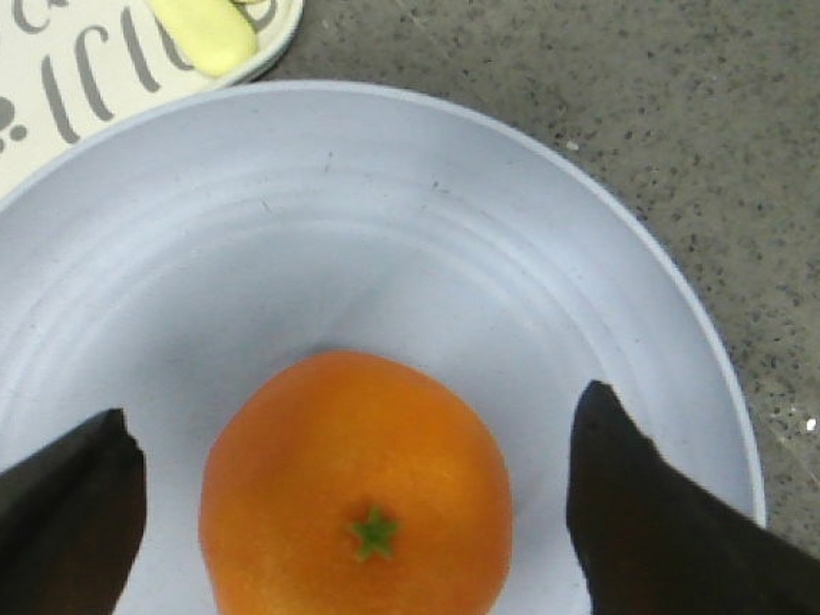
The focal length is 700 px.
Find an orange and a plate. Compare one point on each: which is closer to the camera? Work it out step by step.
Orange: at (359, 509), depth ≈ 14.2 cm
Plate: at (244, 230), depth ≈ 20.8 cm
Depths: 14.2 < 20.8
Closer: orange
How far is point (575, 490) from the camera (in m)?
0.112
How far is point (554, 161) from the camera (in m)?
0.193
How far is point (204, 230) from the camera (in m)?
0.206
